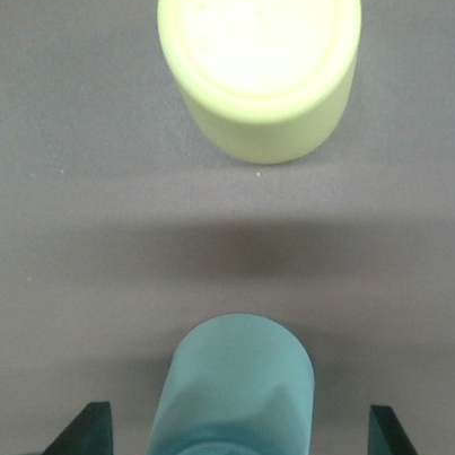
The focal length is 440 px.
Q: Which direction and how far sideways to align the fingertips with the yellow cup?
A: right: 7 mm
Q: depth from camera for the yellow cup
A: approx. 118 mm
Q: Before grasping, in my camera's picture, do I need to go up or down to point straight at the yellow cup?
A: up
